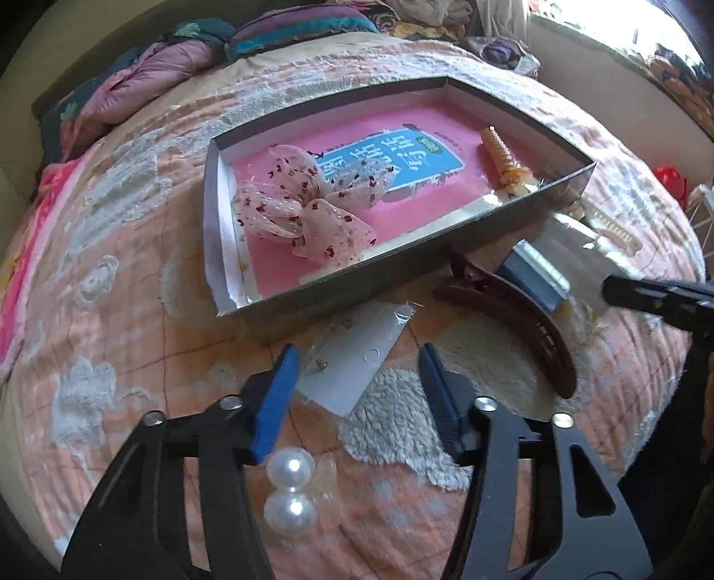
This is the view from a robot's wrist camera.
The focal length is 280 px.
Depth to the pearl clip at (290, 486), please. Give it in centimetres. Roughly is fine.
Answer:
9 cm.
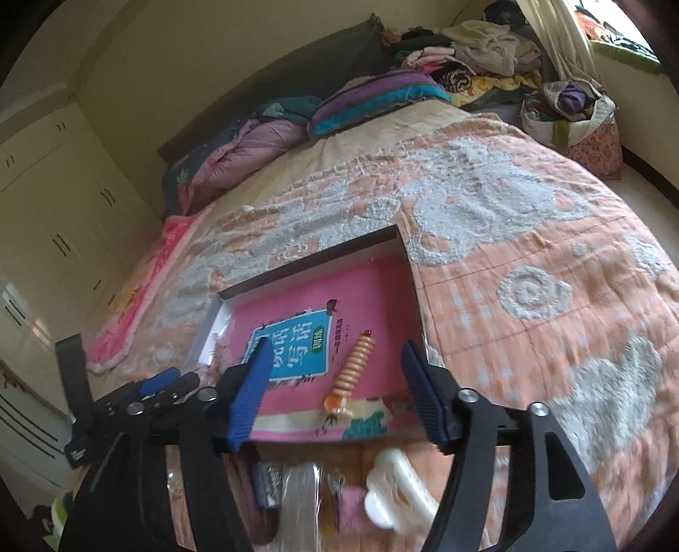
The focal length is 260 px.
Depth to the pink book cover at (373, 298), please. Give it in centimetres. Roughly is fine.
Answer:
28 cm.
